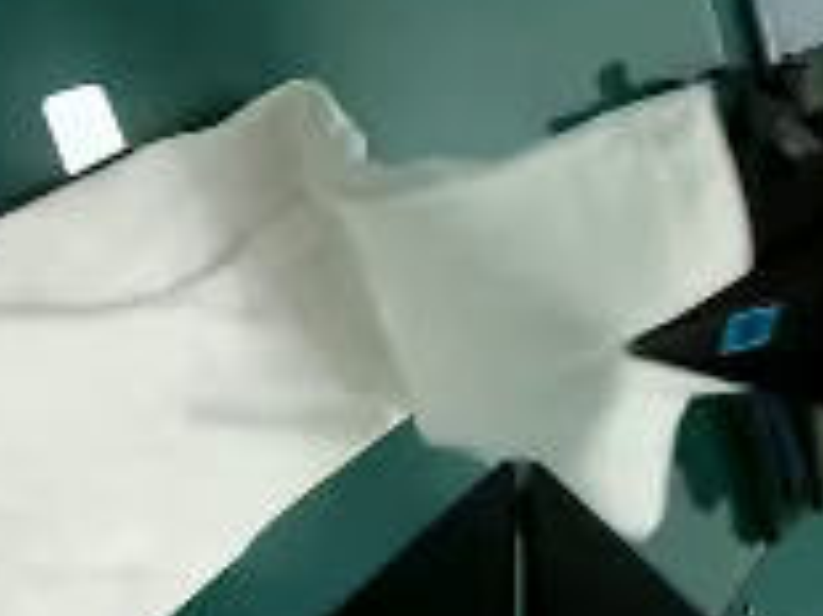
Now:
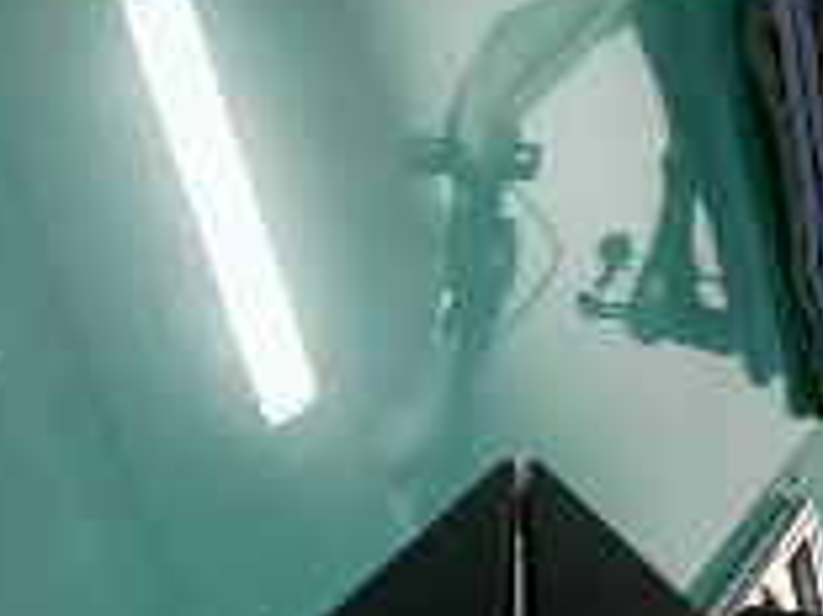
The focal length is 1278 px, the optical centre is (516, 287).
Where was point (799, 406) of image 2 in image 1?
[747, 533]
